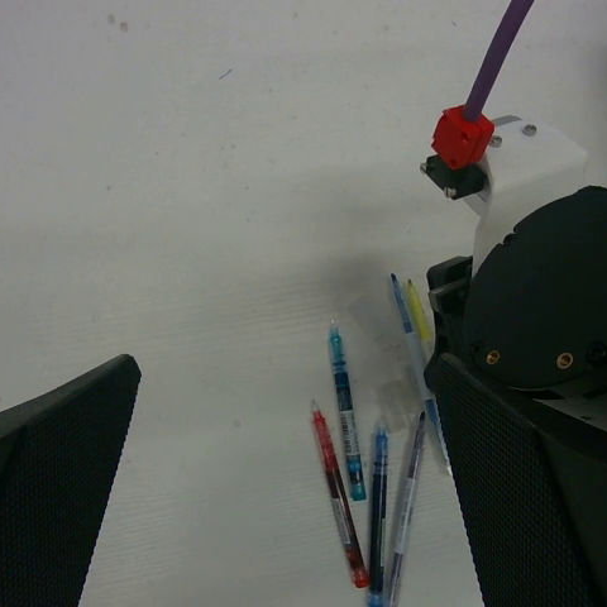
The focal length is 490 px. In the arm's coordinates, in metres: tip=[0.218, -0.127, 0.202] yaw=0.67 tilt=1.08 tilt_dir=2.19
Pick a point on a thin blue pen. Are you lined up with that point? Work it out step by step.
Thin blue pen: at (334, 340)
Where the gripper would land if lowered straight down: (264, 409)
Error right in the image ≈ 0.047 m
Error up in the image ≈ 0.047 m
Image right, in the arm's axes = (cos(yaw), sin(yaw)) = (cos(0.67), sin(0.67)) = (0.784, 0.621)
Image up, in the arm's axes = (-sin(yaw), cos(yaw)) = (-0.621, 0.784)
Move = error right × image right + error up × image up = 0.047 × (0.784, 0.621) + 0.047 × (-0.621, 0.784) = (0.008, 0.066) m
Target = tip + move = (0.218, -0.127) + (0.008, 0.066) = (0.226, -0.061) m
Distance to move = √(0.008² + 0.066²) = 0.066 m
Lined up (within 0.02 m)? 0.066 ≥ 0.02, so no
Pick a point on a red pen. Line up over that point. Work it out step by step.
Red pen: at (343, 517)
Where the gripper would land if lowered straight down: (264, 409)
Error right in the image ≈ 0.052 m
Error up in the image ≈ -0.071 m
Image right, in the arm's axes = (cos(yaw), sin(yaw)) = (cos(0.67), sin(0.67)) = (0.784, 0.621)
Image up, in the arm's axes = (-sin(yaw), cos(yaw)) = (-0.621, 0.784)
Move = error right × image right + error up × image up = 0.052 × (0.784, 0.621) + (-0.071) × (-0.621, 0.784) = (0.085, -0.023) m
Target = tip + move = (0.218, -0.127) + (0.085, -0.023) = (0.303, -0.150) m
Distance to move = √(0.085² + (-0.023)²) = 0.088 m
Lined up to begin with (within 0.02 m)? 0.088 ≥ 0.02, so no
